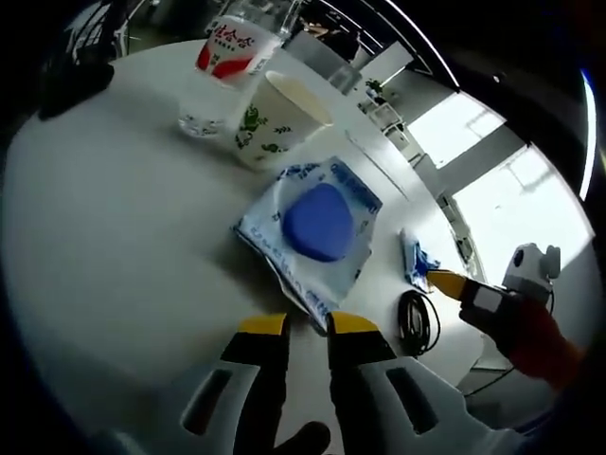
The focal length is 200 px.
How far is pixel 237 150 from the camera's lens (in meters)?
0.164

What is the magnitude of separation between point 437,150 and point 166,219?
411.3cm

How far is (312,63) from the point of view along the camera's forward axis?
2.558 feet

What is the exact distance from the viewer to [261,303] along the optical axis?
0.417 feet

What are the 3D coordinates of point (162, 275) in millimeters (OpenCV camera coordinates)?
(-86, 29, 92)

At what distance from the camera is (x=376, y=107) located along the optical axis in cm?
277.3

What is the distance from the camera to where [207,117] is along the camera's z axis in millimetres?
137

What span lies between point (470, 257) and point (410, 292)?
63.98 inches

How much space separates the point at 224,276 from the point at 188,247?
0.099ft

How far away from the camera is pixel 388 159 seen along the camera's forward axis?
647mm

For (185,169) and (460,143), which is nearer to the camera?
(185,169)

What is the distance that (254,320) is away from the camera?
0.321 feet

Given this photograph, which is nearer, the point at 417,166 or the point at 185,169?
the point at 185,169

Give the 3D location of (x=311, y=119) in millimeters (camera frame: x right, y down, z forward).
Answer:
(2, -78, 133)

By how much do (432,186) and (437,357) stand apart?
1.609 metres

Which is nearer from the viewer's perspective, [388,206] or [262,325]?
[262,325]

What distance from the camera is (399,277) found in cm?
27.9

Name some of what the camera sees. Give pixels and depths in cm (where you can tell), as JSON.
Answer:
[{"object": "coiled black cable", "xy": [415, 320]}, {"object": "small blue pack", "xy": [417, 262], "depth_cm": 32.0}, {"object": "water bottle", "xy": [223, 76]}, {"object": "white counter", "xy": [105, 217]}, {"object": "paper cup", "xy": [276, 120], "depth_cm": 13.4}, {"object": "pouch", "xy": [311, 231], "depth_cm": 17.9}]
